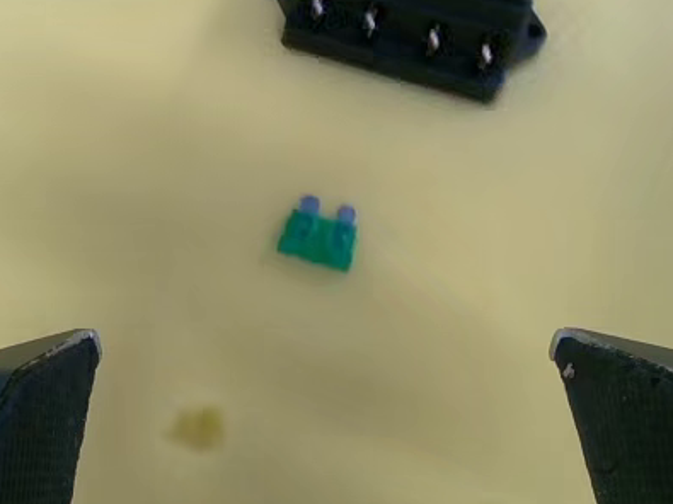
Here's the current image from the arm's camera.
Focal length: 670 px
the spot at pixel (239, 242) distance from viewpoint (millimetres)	159
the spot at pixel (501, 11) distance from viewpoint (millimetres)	181
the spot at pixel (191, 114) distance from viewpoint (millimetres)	175
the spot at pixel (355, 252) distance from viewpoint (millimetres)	164
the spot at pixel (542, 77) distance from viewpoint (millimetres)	206
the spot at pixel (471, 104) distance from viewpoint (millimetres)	197
